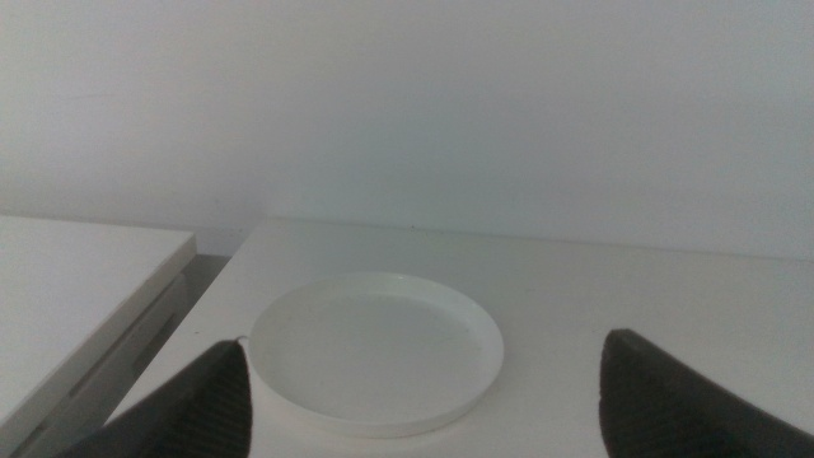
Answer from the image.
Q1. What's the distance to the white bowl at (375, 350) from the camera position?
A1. 0.434 meters or so.

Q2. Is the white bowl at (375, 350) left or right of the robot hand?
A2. left

